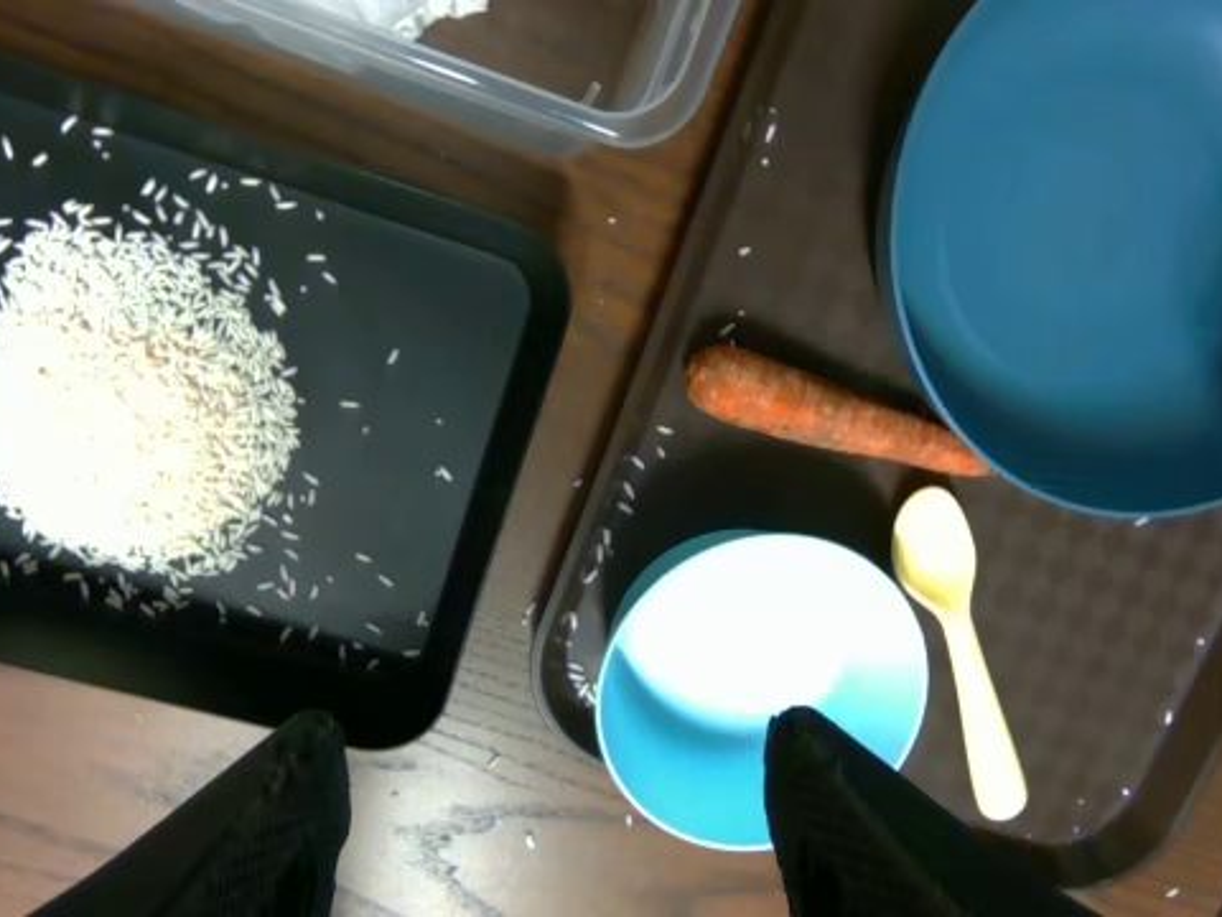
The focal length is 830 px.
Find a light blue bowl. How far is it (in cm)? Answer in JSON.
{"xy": [765, 622], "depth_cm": 32.4}
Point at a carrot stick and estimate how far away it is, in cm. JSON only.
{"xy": [754, 393], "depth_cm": 29.0}
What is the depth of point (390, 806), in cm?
33.8
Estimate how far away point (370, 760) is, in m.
0.333
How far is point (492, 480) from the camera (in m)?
0.311
